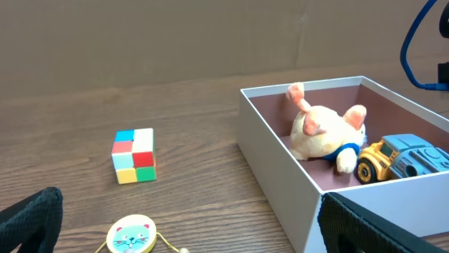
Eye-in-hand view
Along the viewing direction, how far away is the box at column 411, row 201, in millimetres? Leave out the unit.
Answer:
222
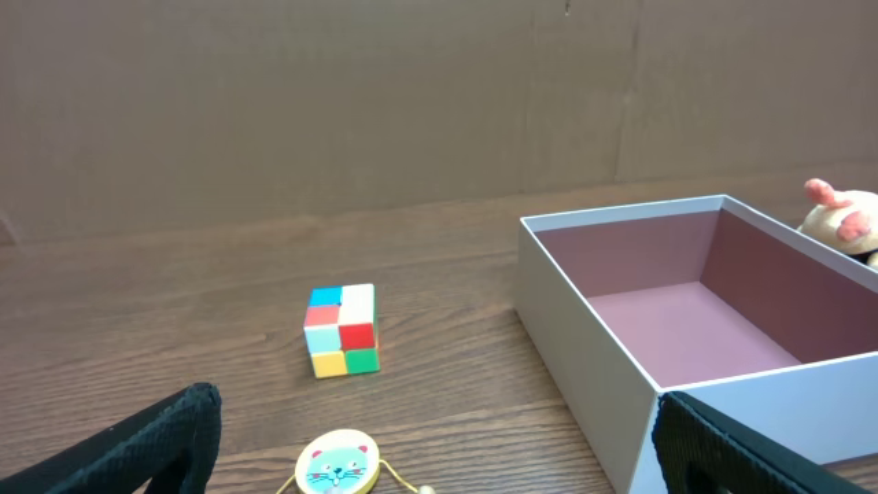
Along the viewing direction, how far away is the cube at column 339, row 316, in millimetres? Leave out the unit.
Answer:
323
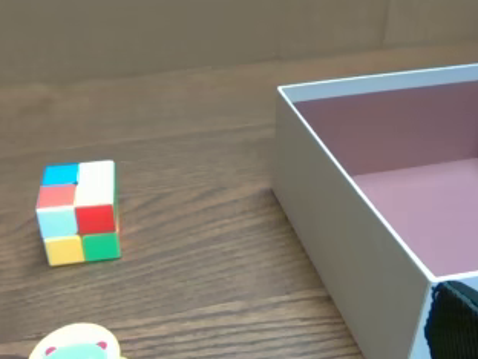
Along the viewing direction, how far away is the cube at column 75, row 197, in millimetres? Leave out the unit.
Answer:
322
